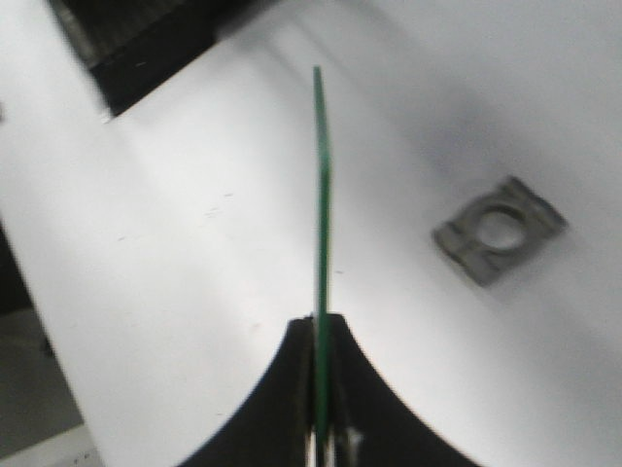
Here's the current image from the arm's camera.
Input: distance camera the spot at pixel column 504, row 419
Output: 22.6 centimetres.
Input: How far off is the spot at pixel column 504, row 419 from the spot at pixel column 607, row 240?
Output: 10.3 centimetres.
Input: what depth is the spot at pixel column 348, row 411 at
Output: 7.5 centimetres.
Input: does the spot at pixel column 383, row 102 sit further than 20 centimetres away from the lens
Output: Yes.
